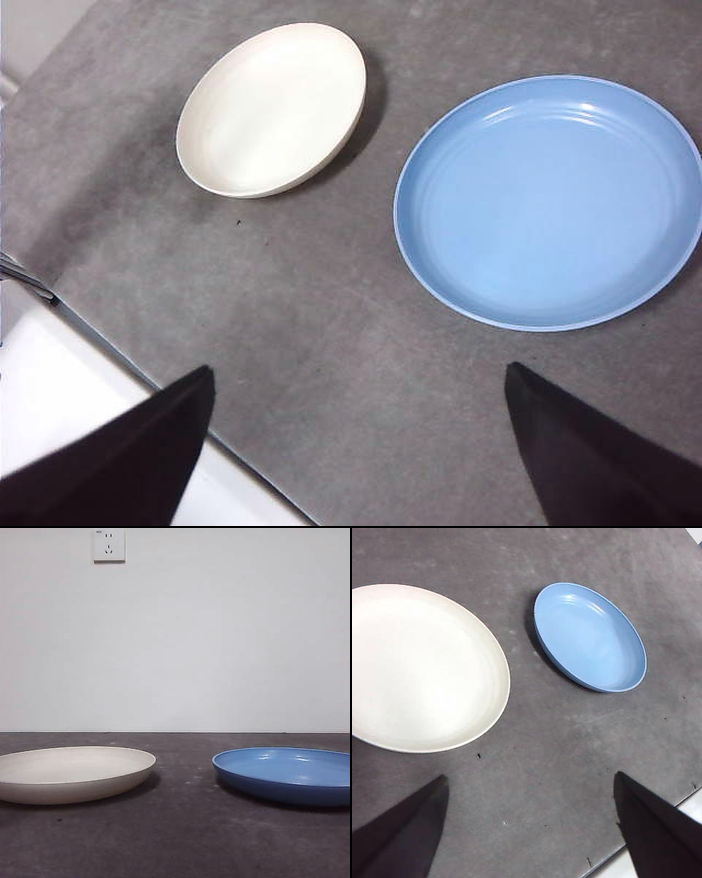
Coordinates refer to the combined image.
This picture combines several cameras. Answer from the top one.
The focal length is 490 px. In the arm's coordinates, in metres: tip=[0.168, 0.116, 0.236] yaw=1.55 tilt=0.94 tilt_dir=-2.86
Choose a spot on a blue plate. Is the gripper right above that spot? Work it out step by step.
Blue plate: at (548, 199)
Spot straight below the gripper: (495, 476)
Gap right in the picture ≈ 0.061 m
Gap up in the picture ≈ 0.179 m
Picture right, in the arm's axes = (cos(yaw), sin(yaw)) = (cos(1.55), sin(1.55)) = (0.021, 1.000)
Picture up, in the arm's axes = (-sin(yaw), cos(yaw)) = (-1.000, 0.021)
Move = gap right · picture right + gap up · picture up = 0.061 · (0.021, 1.000) + 0.179 · (-1.000, 0.021) = (-0.178, 0.065) m
New position = tip + move = (0.168, 0.116) + (-0.178, 0.065) = (-0.010, 0.181) m
Length of the move = √((-0.178)² + 0.065²) = 0.189 m
Lined up (within 0.02 m)? 0.189 ≥ 0.02, so no
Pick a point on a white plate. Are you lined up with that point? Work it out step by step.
White plate: at (272, 107)
Spot straight below the gripper: (495, 476)
Gap right in the picture ≈ -0.173 m
Gap up in the picture ≈ 0.344 m
Picture right, in the arm's axes = (cos(yaw), sin(yaw)) = (cos(1.55), sin(1.55)) = (0.021, 1.000)
Picture up, in the arm's axes = (-sin(yaw), cos(yaw)) = (-1.000, 0.021)
Move = gap right · picture right + gap up · picture up = -0.173 · (0.021, 1.000) + 0.344 · (-1.000, 0.021) = (-0.348, -0.166) m
New position = tip + move = (0.168, 0.116) + (-0.348, -0.166) = (-0.180, -0.050) m
Length of the move = √((-0.348)² + (-0.166)²) = 0.386 m
Lined up (within 0.02 m)? 0.386 ≥ 0.02, so no
